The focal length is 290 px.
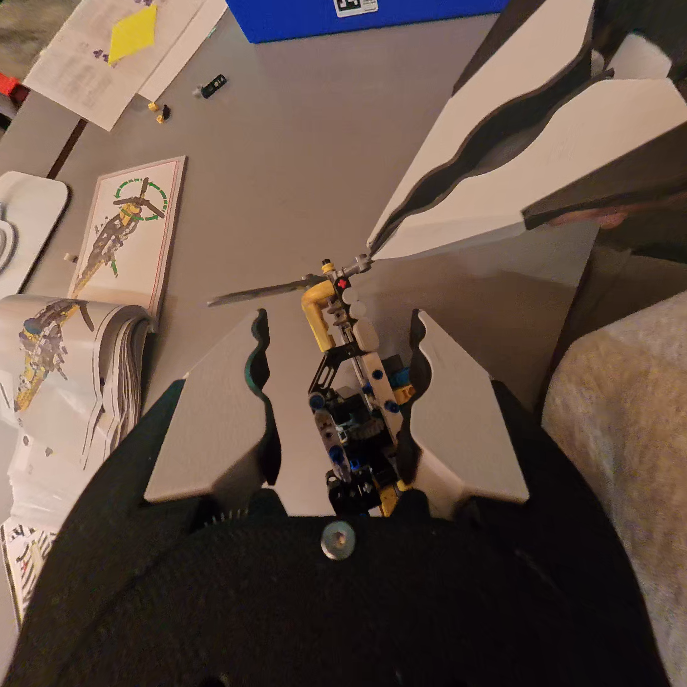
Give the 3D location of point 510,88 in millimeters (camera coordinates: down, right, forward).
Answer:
(-88, 58, 100)

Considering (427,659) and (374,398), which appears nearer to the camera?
(427,659)

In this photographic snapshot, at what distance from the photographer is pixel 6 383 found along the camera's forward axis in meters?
0.27

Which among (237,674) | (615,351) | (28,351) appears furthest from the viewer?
(28,351)

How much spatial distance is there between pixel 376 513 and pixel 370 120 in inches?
12.19

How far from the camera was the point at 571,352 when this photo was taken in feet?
0.50

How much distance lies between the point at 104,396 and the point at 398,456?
0.28m

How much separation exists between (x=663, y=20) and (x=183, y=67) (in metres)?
0.46

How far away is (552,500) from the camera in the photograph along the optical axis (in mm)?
60

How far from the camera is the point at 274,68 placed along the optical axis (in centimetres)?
30.4

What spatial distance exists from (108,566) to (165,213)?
33.5 centimetres

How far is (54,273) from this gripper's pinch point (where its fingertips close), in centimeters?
37.9

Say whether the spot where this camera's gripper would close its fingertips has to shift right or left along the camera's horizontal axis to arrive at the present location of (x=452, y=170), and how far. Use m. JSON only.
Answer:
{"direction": "right", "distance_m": 0.044}

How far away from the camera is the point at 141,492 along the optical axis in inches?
2.39

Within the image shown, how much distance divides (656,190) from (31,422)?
1.448 ft

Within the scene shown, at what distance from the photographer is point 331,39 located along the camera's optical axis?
0.29m

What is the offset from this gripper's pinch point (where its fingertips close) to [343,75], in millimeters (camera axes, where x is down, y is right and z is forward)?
(-242, 0, 124)

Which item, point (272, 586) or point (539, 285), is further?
point (539, 285)

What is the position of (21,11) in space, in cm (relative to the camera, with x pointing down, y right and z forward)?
(-255.4, -247.7, 221.8)

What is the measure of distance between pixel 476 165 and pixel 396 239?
44mm

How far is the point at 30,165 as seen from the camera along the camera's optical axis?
0.39 m

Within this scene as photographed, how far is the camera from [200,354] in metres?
0.25

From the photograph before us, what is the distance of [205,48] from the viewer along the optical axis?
0.34 m

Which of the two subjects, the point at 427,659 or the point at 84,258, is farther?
the point at 84,258

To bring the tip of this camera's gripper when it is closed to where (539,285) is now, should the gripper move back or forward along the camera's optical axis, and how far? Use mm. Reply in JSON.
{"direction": "forward", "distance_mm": 38}

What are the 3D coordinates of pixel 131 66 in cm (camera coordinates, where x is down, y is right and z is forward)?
(-36.2, -27.7, 37.7)

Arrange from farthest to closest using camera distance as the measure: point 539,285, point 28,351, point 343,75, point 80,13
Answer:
point 80,13 → point 343,75 → point 28,351 → point 539,285
